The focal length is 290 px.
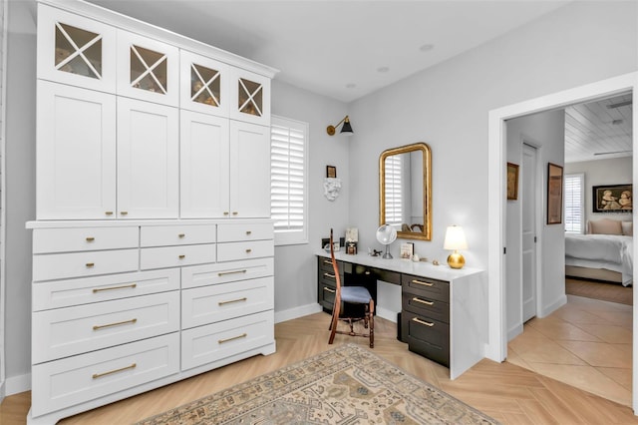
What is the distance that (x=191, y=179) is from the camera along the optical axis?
2416mm

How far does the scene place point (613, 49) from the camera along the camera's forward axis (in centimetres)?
207

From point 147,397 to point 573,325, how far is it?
14.7 feet

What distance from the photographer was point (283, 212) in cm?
366

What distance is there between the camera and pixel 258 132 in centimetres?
279

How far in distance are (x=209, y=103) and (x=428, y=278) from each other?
8.11ft

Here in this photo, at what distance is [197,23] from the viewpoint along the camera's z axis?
255cm

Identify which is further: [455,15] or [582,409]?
[455,15]

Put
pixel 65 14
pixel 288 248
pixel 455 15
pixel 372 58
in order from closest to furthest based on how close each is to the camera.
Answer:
pixel 65 14 → pixel 455 15 → pixel 372 58 → pixel 288 248

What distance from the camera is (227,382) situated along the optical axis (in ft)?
7.66

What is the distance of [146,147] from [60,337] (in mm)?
1392

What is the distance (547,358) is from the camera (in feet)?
8.87

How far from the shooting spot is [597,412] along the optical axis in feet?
6.48

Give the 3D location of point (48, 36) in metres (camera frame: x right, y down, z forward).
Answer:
(-1.75, -1.14, 1.89)

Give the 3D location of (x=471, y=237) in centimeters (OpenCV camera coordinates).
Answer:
(151, 25, 290)

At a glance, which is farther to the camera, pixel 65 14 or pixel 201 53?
pixel 201 53

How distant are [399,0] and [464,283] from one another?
2387 millimetres

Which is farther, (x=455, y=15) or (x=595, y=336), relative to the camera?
(x=595, y=336)

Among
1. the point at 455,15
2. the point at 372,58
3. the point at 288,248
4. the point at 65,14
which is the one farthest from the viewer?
the point at 288,248

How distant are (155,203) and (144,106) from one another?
0.74 meters

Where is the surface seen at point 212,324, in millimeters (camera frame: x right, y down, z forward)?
(-892, 943, 2453)

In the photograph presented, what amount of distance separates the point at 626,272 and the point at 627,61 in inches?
192

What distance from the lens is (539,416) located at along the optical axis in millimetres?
1937
